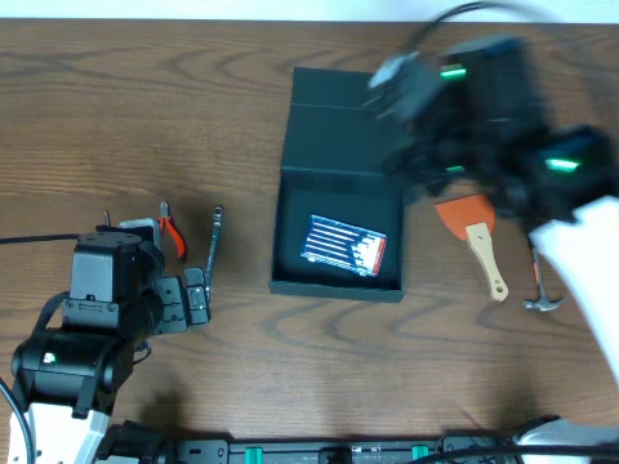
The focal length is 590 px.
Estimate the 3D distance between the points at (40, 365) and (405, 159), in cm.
37.5
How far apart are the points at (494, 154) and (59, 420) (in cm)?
40.4
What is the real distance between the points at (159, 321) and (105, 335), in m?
0.155
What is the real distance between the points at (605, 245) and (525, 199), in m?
0.064
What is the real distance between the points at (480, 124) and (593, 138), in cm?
9.5
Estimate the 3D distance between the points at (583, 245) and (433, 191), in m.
0.206
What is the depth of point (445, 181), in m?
0.608
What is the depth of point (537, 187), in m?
0.425
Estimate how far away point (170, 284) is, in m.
0.651
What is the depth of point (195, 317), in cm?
67.8
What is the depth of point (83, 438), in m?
0.468
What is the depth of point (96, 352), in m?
0.484
